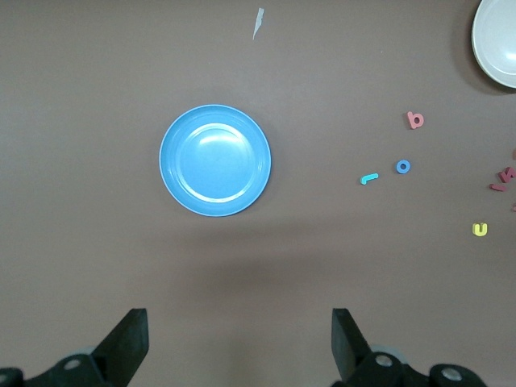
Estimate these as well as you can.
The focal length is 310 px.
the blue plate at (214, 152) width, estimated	196 mm.
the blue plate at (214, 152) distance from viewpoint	570 mm.
